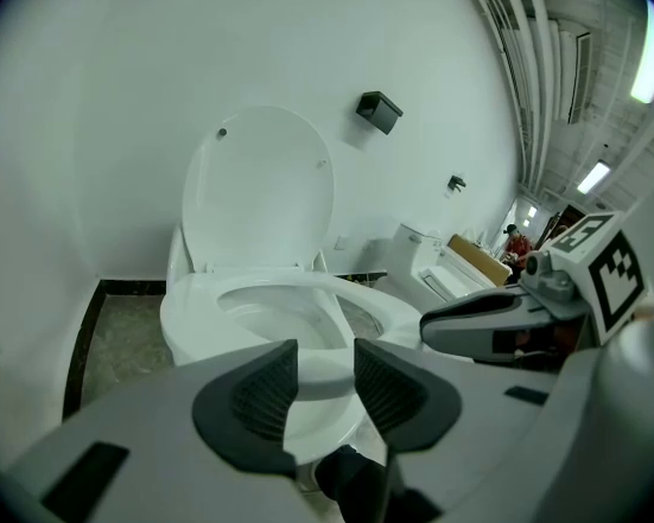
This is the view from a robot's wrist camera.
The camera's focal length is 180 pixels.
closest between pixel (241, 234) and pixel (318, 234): pixel (241, 234)
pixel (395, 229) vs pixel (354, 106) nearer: pixel (354, 106)
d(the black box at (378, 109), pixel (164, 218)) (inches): 37.1
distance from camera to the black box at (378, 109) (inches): 22.4
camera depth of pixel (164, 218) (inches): 20.8
